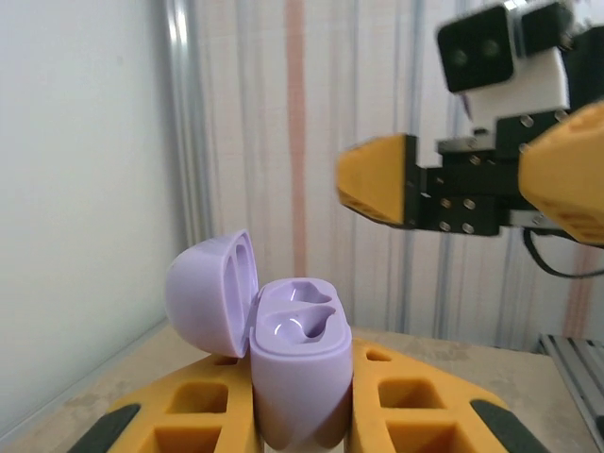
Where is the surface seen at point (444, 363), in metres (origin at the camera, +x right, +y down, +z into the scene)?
(0.242, 0.232, 0.606)

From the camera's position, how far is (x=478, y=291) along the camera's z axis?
0.702m

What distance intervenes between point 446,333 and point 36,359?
2.445ft

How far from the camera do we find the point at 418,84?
25.91 inches

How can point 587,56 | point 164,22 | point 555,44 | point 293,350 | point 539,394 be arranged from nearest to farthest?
point 293,350
point 555,44
point 587,56
point 539,394
point 164,22

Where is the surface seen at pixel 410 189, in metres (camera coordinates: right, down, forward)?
(0.074, -0.023, 0.242)

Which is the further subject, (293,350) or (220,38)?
(220,38)

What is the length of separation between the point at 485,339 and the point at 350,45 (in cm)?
62.1

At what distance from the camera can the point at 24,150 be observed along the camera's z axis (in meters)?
0.555

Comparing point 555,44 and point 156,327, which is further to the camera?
point 156,327

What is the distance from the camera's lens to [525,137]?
0.196m

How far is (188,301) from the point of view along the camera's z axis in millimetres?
71

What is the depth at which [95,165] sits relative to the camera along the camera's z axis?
678 millimetres

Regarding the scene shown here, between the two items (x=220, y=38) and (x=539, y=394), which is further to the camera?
(x=220, y=38)

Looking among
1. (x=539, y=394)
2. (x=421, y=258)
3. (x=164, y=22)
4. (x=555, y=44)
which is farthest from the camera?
(x=164, y=22)

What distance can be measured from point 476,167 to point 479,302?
57.2cm

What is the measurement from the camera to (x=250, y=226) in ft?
2.753

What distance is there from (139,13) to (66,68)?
0.749ft

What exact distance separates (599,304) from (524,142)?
0.627 metres

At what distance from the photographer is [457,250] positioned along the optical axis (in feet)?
2.291

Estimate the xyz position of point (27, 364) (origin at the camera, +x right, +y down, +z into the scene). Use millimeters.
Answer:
(-437, 228, 589)

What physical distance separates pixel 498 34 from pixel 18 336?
719 millimetres

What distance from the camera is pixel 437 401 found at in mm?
64
